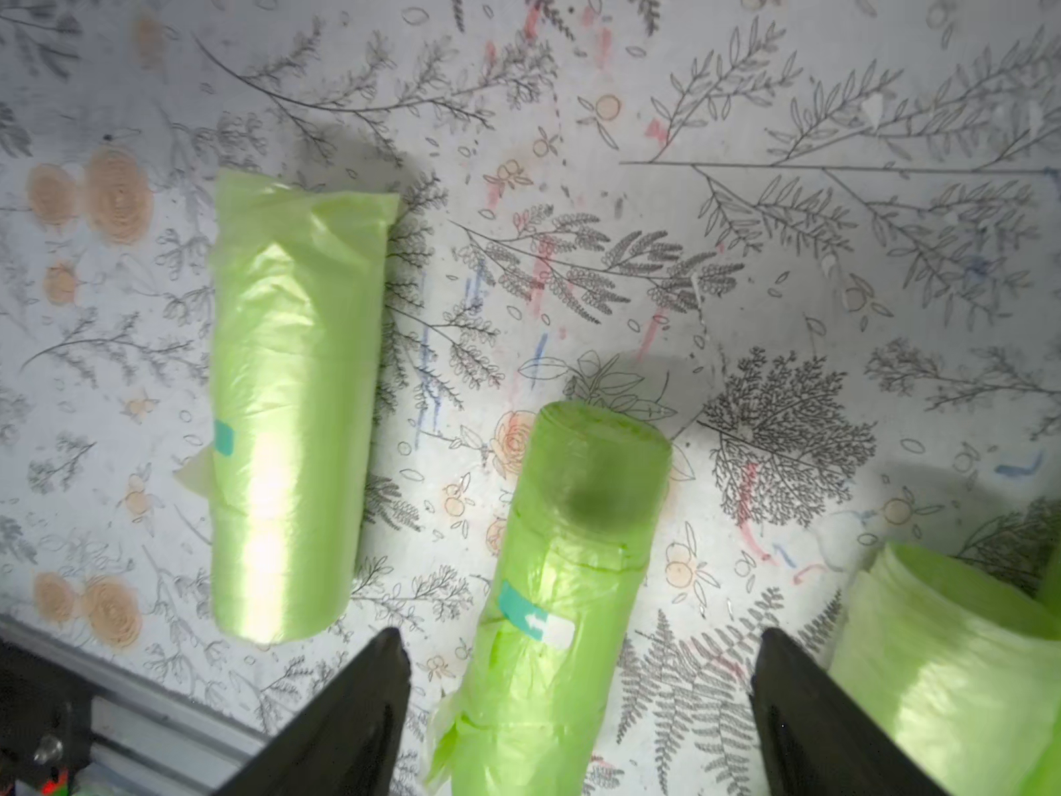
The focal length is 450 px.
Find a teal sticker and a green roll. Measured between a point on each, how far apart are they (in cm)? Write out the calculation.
Teal sticker: at (221, 426), depth: about 15.4 cm
Green roll: at (517, 725), depth: about 14.9 cm
Gap across the image: about 13.9 cm
Depth gap = 15.4 - 14.9 = 0.5 cm
Distance = sqrt(gap across the image^2 + depth gap^2) = sqrt(13.9^2 + 0.5^2) = 13.9 cm
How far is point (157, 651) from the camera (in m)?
0.241
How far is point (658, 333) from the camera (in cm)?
16.9
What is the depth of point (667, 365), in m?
0.170
